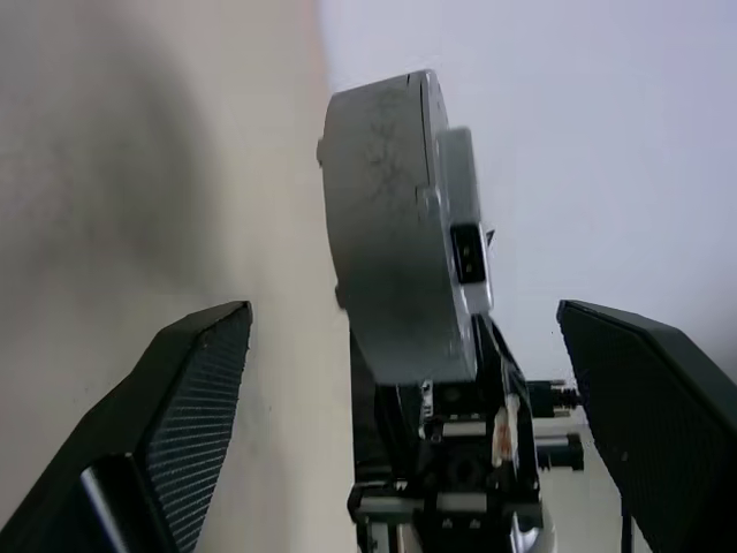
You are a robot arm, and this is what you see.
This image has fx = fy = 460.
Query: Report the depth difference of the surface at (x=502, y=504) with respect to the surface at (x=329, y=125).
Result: 4.8 cm
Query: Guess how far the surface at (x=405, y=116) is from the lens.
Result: 9.4 cm
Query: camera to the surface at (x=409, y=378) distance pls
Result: 10.8 cm
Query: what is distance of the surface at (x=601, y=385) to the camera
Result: 8.5 cm
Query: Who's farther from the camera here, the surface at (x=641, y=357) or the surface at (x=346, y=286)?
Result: the surface at (x=346, y=286)
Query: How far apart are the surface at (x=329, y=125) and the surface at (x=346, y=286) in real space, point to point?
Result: 3.6 cm
